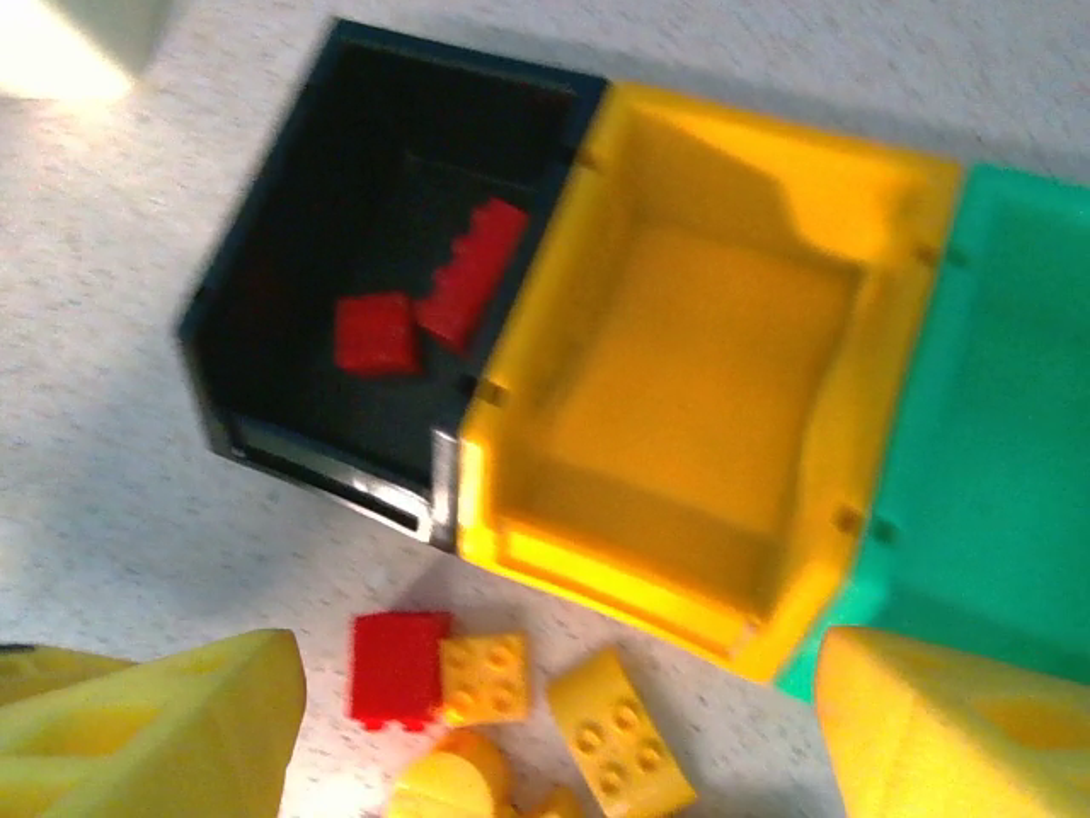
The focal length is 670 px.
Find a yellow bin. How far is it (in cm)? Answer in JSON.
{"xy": [511, 426], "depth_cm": 22.4}
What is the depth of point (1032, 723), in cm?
7.1
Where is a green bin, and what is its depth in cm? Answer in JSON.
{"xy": [1005, 443], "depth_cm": 26.1}
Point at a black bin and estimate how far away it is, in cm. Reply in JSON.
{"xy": [256, 290], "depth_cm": 26.5}
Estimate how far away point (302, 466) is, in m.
0.274
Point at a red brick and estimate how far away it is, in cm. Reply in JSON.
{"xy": [401, 665], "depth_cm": 25.0}
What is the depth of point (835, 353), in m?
0.265
